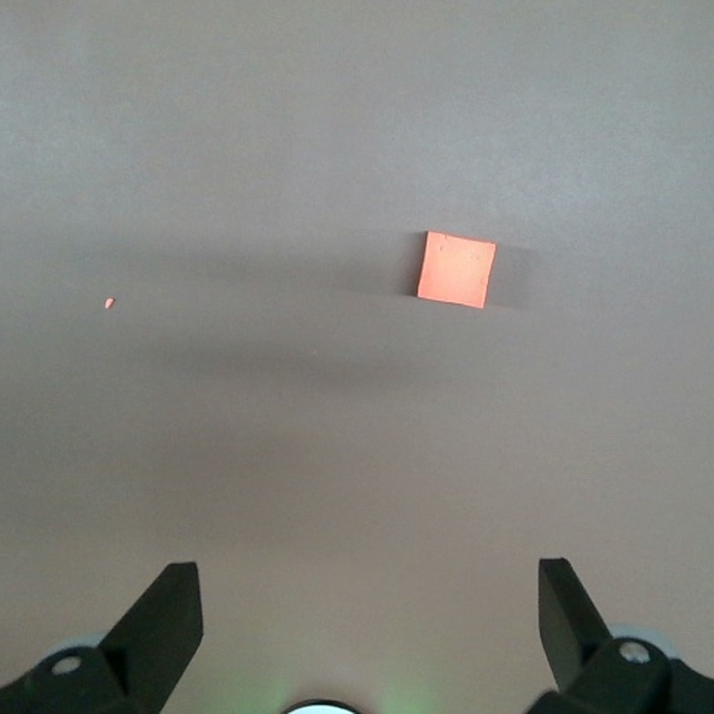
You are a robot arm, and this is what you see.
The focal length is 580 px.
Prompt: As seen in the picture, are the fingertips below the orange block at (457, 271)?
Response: Yes.

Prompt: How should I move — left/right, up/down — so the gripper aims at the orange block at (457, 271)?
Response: You point straight at the orange block at (457, 271) after moving 2.3 inches right and 3.8 inches up.

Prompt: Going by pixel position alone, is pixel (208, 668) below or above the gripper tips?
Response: In the image, pixel (208, 668) is below the gripper tips.

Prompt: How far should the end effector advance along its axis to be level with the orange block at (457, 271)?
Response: The axial distance from the jaws to the orange block at (457, 271) is 14.7 inches.

